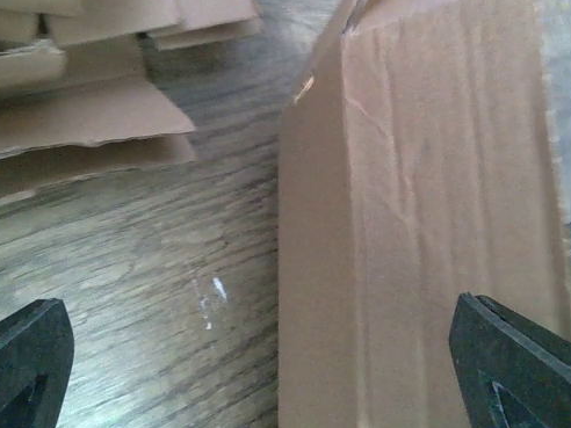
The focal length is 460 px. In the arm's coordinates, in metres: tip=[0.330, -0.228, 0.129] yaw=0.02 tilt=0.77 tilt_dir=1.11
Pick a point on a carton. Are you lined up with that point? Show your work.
Carton: at (420, 200)
Going straight down, the gripper lands at: (150, 294)
Gap right in the picture: about 0.055 m
Gap up in the picture: about 0.030 m
Picture right, in the arm's axes = (cos(yaw), sin(yaw)) = (cos(0.02), sin(0.02)) = (1.000, 0.020)
Picture up, in the arm's axes = (-sin(yaw), cos(yaw)) = (-0.020, 1.000)
Move = gap right * picture right + gap up * picture up = 0.055 * (1.000, 0.020) + 0.030 * (-0.020, 1.000) = (0.054, 0.031) m
Goal = tip + move = (0.330, -0.228) + (0.054, 0.031) = (0.384, -0.197) m
Distance to move = sqrt(0.054^2 + 0.031^2) = 0.062 m
Lined up (within 0.02 m)? 0.062 >= 0.02, so no
